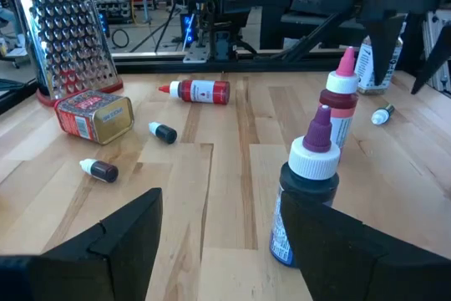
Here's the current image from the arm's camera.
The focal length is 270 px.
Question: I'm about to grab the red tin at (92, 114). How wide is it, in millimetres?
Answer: 102 millimetres

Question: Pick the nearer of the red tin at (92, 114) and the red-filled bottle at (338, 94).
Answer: The red-filled bottle

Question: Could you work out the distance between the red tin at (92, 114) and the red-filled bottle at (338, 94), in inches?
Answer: 10.7 inches

